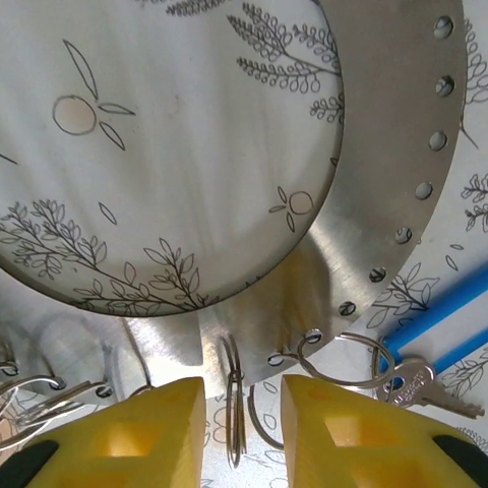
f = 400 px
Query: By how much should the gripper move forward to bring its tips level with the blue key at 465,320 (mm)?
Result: 19mm.
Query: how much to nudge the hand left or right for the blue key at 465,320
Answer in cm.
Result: 6.1cm to the right.
